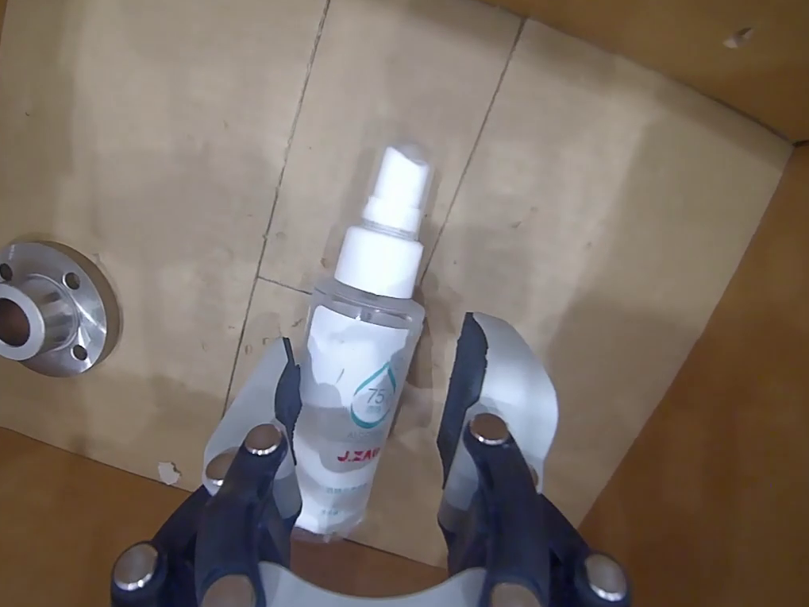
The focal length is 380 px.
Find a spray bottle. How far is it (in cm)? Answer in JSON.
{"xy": [356, 388], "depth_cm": 12.1}
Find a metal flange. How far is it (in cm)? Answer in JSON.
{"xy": [38, 318], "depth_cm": 13.6}
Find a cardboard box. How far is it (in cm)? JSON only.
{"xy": [602, 181], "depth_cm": 13.3}
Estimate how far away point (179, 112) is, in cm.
13.2
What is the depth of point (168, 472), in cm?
18.0
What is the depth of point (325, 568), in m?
0.172
